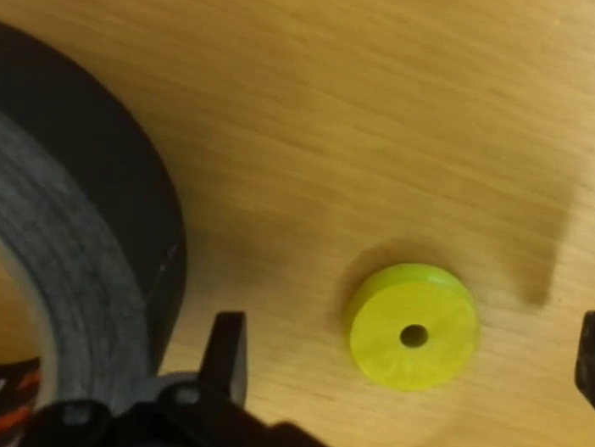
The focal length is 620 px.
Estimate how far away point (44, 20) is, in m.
0.145
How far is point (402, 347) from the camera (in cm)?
17.0
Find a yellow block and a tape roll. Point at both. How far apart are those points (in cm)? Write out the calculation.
Yellow block: at (388, 318), depth ≈ 16.6 cm
Tape roll: at (83, 276), depth ≈ 11.8 cm
Difference across the image ≈ 6.6 cm
Depth difference = 16.6 - 11.8 = 4.8 cm
Total distance = sqrt(difference across the image^2 + depth difference^2) = sqrt(6.6^2 + 4.8^2) = 8.2 cm
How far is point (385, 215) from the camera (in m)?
0.165
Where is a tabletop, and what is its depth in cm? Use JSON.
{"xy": [296, 74], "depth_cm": 15.0}
